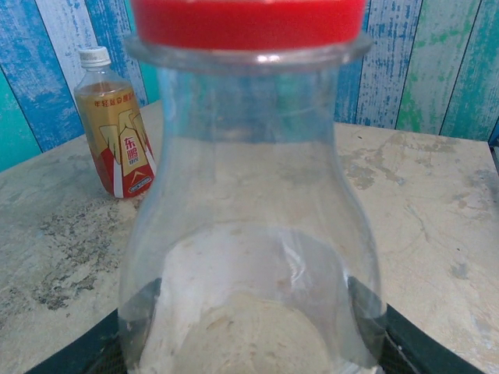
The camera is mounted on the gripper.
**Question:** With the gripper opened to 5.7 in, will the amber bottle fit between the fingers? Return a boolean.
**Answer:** true

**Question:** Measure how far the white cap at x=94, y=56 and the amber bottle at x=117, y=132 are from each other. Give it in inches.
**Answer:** Roughly 3.4 in.

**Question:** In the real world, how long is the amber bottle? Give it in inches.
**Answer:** around 7.2 in

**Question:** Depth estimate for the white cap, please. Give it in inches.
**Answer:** 13.0 in or so.

